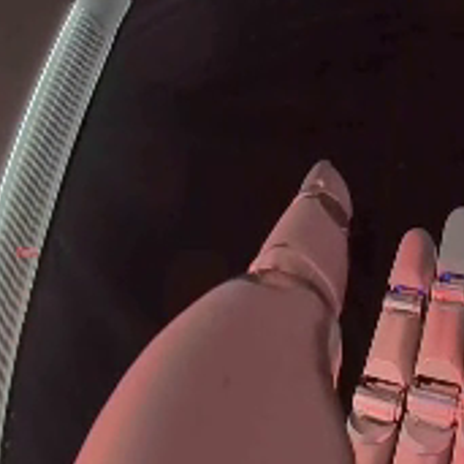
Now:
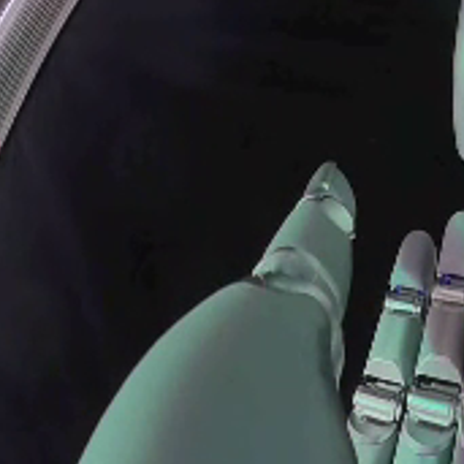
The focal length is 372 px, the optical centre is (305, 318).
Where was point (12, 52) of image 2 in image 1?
[35, 162]
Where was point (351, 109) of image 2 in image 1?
[376, 141]
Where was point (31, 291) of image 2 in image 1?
[89, 389]
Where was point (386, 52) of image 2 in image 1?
[401, 72]
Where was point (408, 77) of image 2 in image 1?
[427, 91]
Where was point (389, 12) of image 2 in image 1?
[395, 30]
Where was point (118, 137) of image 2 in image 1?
[151, 222]
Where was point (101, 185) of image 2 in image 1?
[142, 274]
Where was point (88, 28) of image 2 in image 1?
[104, 121]
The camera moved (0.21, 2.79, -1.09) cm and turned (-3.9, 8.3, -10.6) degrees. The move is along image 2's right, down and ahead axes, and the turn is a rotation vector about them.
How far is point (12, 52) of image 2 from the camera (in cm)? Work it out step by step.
Match in image 1: (35, 162)
Lens distortion: too large to triangulate
Depth by eye ≈ 86.3 cm
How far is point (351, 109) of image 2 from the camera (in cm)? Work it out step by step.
Match in image 1: (376, 141)
Lens distortion: too large to triangulate
Depth by eye ≈ 61.8 cm
